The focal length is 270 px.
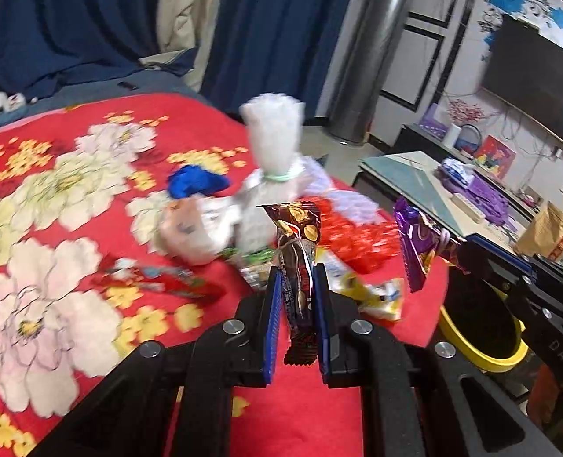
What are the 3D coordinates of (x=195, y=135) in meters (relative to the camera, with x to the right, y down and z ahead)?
(-0.152, -0.160, 0.434)

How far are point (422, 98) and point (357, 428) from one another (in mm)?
2585

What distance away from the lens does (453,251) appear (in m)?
0.149

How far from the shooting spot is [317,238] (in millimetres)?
126

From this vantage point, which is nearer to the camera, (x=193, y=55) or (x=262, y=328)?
(x=262, y=328)

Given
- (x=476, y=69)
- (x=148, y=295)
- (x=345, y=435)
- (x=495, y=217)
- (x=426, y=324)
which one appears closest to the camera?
(x=345, y=435)

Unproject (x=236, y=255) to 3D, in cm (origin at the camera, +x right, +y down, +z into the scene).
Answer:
(-3.7, 2.3, 22.0)

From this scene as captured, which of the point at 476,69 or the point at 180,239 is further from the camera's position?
the point at 476,69

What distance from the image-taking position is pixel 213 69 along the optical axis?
1.583 metres

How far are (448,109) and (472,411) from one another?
8.089 feet

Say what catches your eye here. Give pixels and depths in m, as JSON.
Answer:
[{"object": "blue scrap", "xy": [195, 181], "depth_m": 0.297}, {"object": "red wrapper", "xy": [162, 280], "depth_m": 0.196}, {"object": "brown candy-bar wrapper", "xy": [297, 249], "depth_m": 0.117}, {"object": "yellow snack bag", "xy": [374, 297], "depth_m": 0.218}, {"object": "red floral table", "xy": [74, 240], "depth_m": 0.200}]

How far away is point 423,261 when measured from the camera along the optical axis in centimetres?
16.2

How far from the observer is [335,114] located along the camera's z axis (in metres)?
2.349

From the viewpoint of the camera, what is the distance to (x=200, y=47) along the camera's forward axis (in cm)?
132.0

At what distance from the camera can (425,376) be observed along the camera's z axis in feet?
0.204

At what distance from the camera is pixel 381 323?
0.232m

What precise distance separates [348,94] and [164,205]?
2351mm

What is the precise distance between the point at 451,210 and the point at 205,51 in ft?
5.426
